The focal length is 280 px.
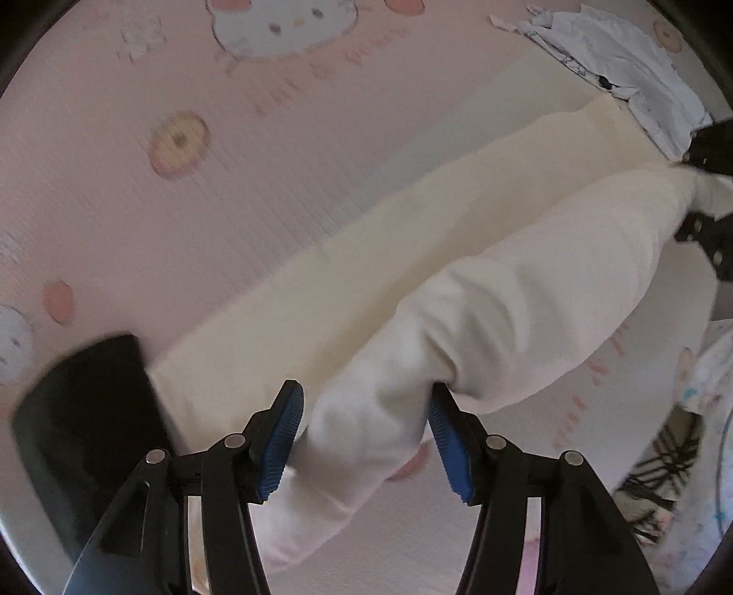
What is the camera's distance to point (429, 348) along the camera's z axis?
0.393 ft

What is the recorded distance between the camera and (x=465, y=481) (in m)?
0.07

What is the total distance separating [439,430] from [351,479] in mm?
49

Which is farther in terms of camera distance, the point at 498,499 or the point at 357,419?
the point at 357,419

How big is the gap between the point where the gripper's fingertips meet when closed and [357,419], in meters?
0.02

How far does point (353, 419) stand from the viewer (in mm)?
119

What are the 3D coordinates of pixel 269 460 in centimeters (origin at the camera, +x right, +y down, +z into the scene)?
(-3.0, 4.8, 7.6)

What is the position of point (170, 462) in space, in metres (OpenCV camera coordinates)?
(-0.062, 0.050, 0.064)

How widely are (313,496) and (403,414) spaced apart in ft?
0.19

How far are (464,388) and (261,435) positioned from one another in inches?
3.65

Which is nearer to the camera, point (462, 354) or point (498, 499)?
point (498, 499)

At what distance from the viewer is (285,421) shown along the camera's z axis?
0.10 m

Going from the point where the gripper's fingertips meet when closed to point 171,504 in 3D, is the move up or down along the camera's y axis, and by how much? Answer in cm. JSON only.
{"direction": "down", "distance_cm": 2.2}

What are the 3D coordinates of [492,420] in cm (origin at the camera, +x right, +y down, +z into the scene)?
(10.5, 9.2, 19.9)

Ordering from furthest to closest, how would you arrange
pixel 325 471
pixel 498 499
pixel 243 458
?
pixel 325 471 → pixel 243 458 → pixel 498 499

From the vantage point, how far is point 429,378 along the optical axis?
0.390ft

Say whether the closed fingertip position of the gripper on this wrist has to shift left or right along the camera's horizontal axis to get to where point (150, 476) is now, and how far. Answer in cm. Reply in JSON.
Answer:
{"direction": "left", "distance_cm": 6.3}

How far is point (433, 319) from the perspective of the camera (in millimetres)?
123

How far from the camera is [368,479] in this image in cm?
11.7

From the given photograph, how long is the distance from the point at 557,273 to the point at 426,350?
0.283ft

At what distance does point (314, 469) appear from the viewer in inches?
4.43

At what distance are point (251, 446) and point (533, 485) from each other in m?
0.09

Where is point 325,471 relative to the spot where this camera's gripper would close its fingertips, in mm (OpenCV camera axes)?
(-17, 40, -18)

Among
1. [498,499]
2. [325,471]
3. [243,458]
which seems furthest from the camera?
[325,471]

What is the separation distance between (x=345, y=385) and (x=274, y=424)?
0.04 meters

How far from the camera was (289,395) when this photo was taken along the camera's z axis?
0.11 metres

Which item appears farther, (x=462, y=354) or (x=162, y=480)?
(x=462, y=354)
